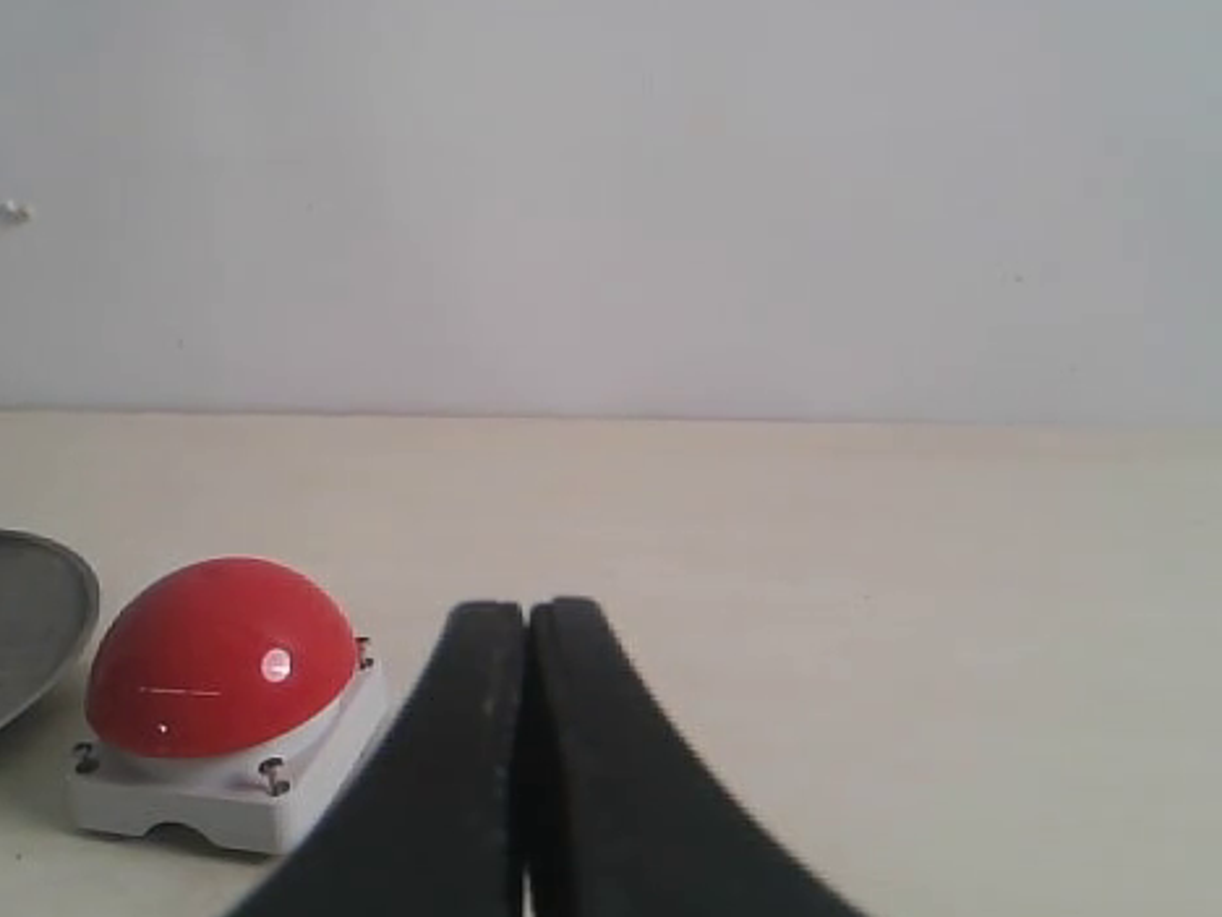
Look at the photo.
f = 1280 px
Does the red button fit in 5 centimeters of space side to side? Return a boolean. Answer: False
